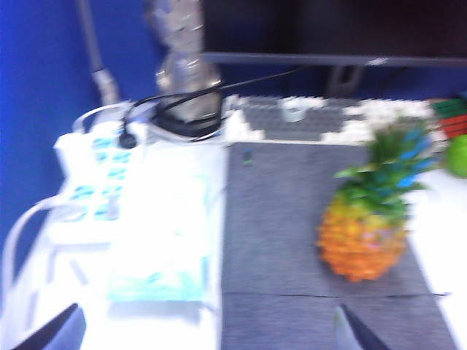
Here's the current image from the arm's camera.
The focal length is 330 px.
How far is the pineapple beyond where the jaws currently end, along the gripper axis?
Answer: 238 mm.
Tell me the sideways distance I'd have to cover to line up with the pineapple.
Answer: 147 mm right.
